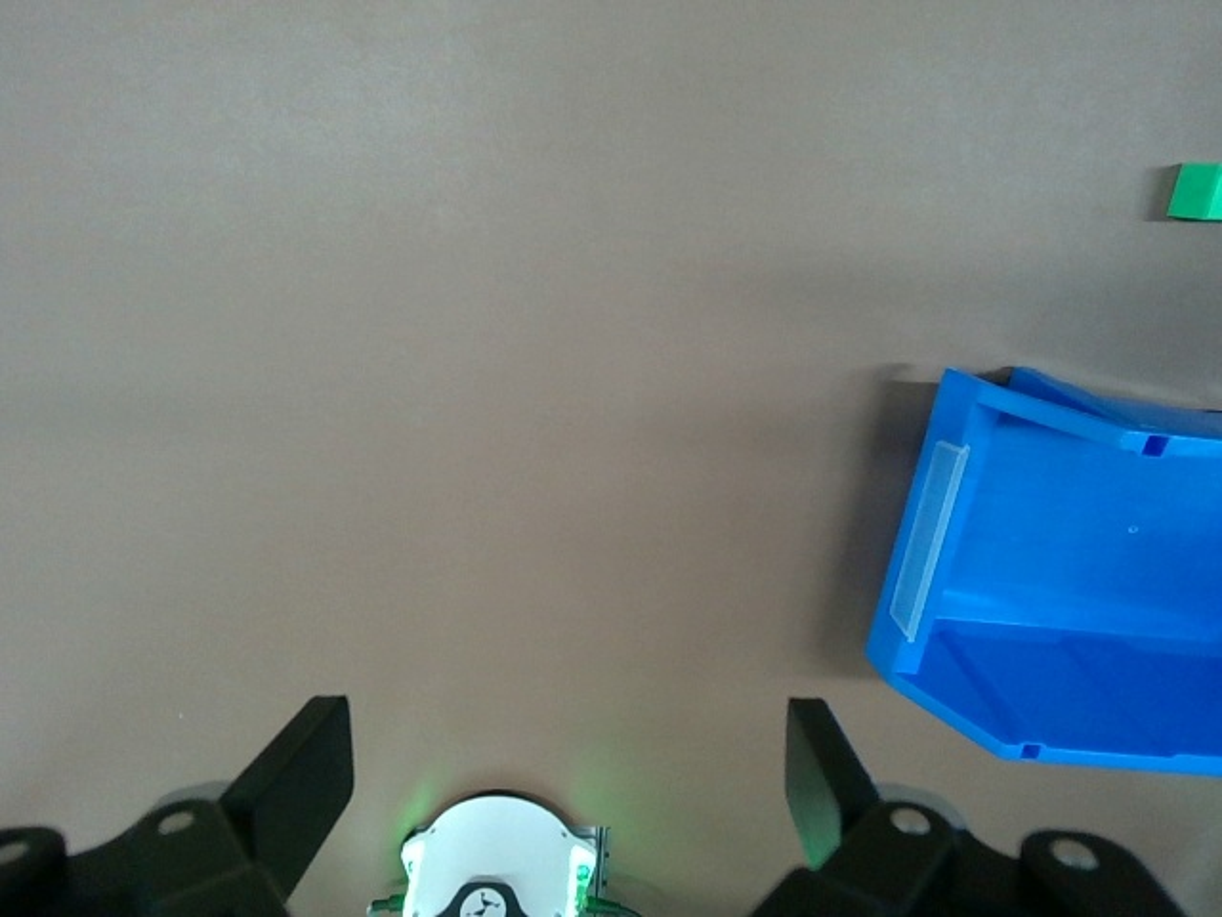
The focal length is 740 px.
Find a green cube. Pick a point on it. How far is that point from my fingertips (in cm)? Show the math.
Where the fingertips would meet: pixel (570, 746), depth ≈ 16.4 cm
Green cube: pixel (1194, 188), depth ≈ 48.6 cm
Forward = object depth - fingertip depth = 48.6 - 16.4 = 32.2 cm
Right of the fingertips ≈ 39.3 cm
Down from the fingertips ≈ -24.7 cm
Straight-line distance = sqrt(forward^2 + right^2 + down^2) = sqrt(32.2^2 + 39.3^2 + (-24.7)^2) = 56.5 cm
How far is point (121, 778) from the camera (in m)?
0.686
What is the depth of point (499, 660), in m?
0.638
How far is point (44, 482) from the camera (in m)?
0.577
